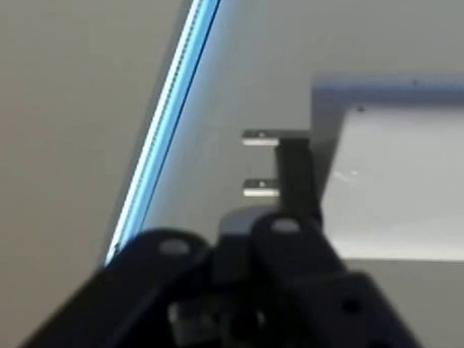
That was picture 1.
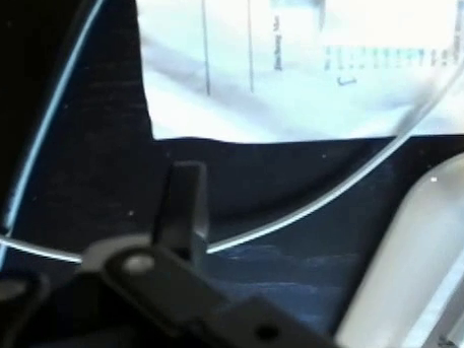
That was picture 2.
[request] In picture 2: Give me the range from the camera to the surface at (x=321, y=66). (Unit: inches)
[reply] 10.9 inches
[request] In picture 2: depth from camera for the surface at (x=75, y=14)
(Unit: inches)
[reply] 10.5 inches
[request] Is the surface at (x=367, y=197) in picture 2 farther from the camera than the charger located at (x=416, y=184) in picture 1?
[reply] yes
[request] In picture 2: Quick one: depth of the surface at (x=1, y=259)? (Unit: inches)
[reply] 12.6 inches
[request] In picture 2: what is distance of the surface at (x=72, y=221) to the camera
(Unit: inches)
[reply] 12.3 inches
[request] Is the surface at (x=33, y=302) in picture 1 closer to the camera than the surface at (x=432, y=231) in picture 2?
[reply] no
